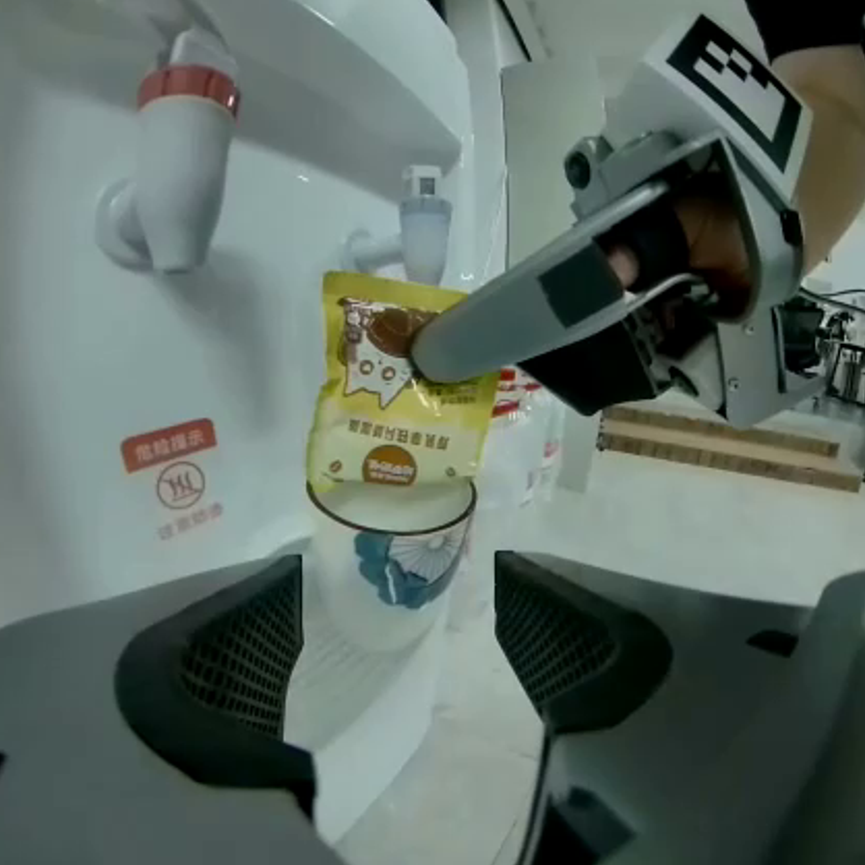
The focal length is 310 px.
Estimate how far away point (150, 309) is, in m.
0.094
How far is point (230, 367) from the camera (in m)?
0.124
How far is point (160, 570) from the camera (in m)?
0.106
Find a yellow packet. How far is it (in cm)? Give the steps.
Pixel: (385, 427)
Edge pixels: (396, 484), (415, 284)
Span in pixels = √((415 − 396)² + (484 − 284)²) = 201 px
Physical span ≈ 8.9 cm
Depth = focal length × physical span / span in pixels = 310 × 8.9 / 201 = 13.7 cm
